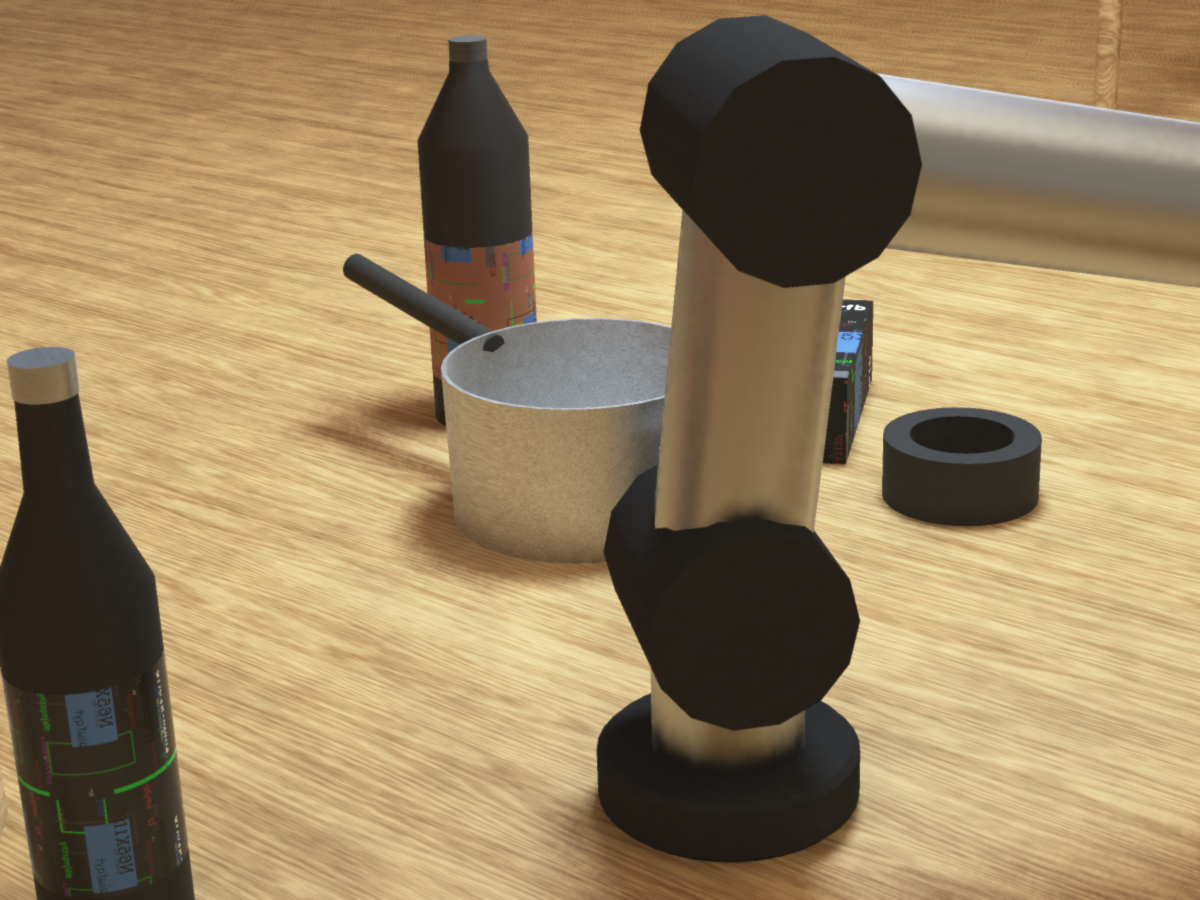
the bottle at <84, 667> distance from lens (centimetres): 92.8
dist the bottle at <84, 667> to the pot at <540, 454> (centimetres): 50.0
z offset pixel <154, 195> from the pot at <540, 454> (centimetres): 104.1
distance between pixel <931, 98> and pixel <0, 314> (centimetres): 126.1
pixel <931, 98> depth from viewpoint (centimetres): 97.9
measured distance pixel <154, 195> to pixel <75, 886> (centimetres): 156.2
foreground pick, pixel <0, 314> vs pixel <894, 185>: pixel <894, 185>
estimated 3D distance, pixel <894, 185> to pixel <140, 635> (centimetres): 40.9
